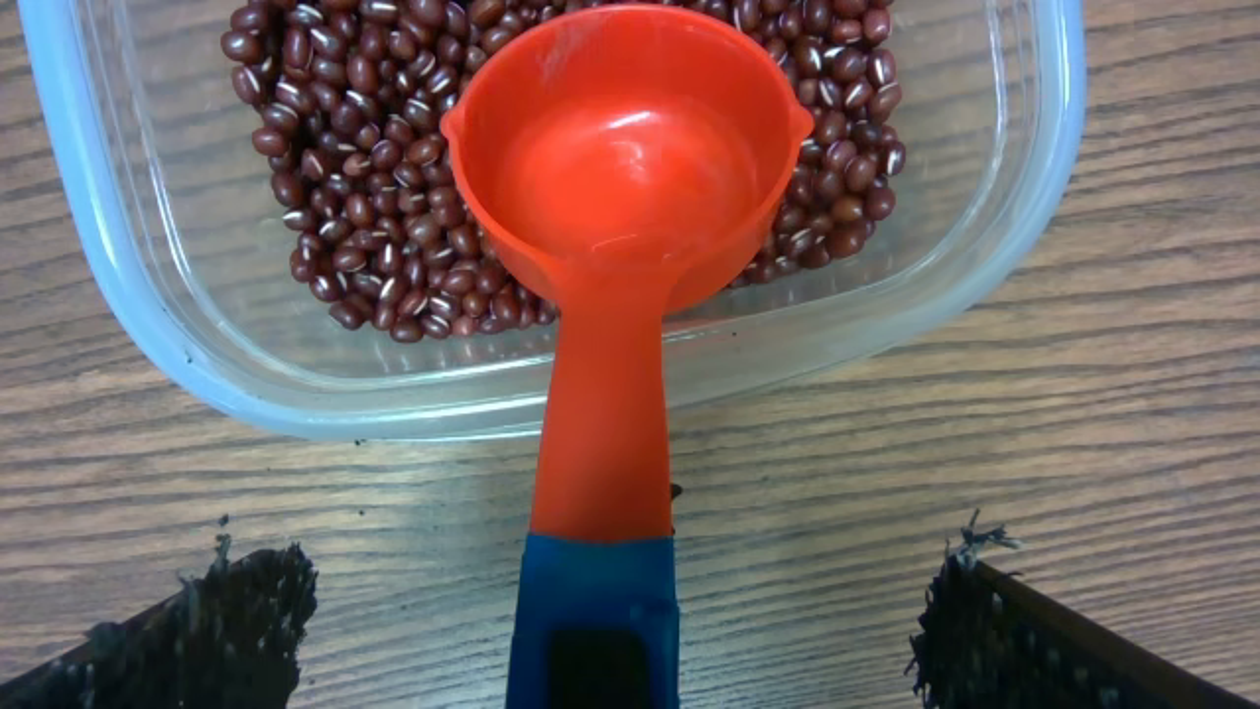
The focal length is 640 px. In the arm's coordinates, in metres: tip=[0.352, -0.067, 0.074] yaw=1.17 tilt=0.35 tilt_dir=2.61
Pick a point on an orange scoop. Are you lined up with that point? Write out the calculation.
Orange scoop: at (627, 125)
Spot straight below the gripper: (623, 586)
Offset right in the image ≈ 0.003 m
Offset up in the image ≈ 0.078 m
Image right, in the arm's axes = (cos(yaw), sin(yaw)) = (cos(1.17), sin(1.17)) = (0.390, 0.921)
Image up, in the arm's axes = (-sin(yaw), cos(yaw)) = (-0.921, 0.390)
Move = offset right * image right + offset up * image up = 0.003 * (0.390, 0.921) + 0.078 * (-0.921, 0.390) = (-0.071, 0.033) m
Target = tip + move = (0.352, -0.067) + (-0.071, 0.033) = (0.281, -0.034) m
Distance to move = sqrt((-0.071)^2 + 0.033^2) = 0.078 m
Lined up (within 0.02 m)? 0.078 >= 0.02, so no
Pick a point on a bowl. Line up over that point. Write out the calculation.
Bowl: at (154, 77)
Spot straight below the gripper: (623, 586)
Offset right in the image ≈ -0.121 m
Offset up in the image ≈ 0.100 m
Image right, in the arm's axes = (cos(yaw), sin(yaw)) = (cos(1.17), sin(1.17)) = (0.390, 0.921)
Image up, in the arm's axes = (-sin(yaw), cos(yaw)) = (-0.921, 0.390)
Move = offset right * image right + offset up * image up = -0.121 * (0.390, 0.921) + 0.100 * (-0.921, 0.390) = (-0.139, -0.072) m
Target = tip + move = (0.352, -0.067) + (-0.139, -0.072) = (0.213, -0.139) m
Distance to move = sqrt((-0.139)^2 + (-0.072)^2) = 0.157 m
Lined up already (within 0.02 m)? 0.157 >= 0.02, so no
